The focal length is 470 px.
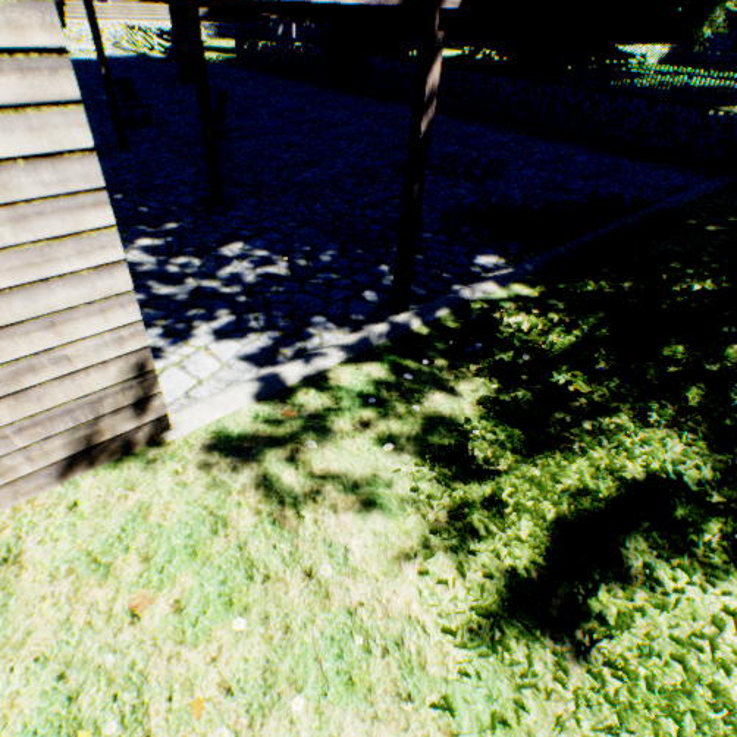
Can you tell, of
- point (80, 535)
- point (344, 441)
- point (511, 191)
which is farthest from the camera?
point (511, 191)

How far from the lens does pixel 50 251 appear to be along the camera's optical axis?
2800mm

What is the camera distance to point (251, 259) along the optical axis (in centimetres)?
700

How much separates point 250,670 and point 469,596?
1456mm

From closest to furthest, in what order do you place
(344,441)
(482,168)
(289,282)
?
1. (344,441)
2. (289,282)
3. (482,168)

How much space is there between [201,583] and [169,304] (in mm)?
3824

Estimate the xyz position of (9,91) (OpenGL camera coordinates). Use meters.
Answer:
(-1.81, 1.39, -2.35)

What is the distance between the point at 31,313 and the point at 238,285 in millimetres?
3552

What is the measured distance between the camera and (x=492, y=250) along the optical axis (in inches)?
307

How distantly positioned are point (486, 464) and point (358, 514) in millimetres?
1228

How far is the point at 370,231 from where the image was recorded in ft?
26.7

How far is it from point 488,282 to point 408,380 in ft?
8.36

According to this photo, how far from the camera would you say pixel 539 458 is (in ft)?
13.6

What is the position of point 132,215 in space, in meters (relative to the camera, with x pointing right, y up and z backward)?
(-4.11, 2.66, -8.10)

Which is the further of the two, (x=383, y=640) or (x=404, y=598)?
(x=404, y=598)

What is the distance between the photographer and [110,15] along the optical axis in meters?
35.1

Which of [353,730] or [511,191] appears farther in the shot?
[511,191]

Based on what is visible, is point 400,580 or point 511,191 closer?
point 400,580

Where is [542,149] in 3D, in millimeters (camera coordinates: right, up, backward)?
(4943, 6252, -13796)

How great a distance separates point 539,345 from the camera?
5526mm

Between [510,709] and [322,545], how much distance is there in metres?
1.49

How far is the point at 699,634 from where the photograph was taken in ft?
9.85

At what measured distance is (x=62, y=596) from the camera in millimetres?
2919
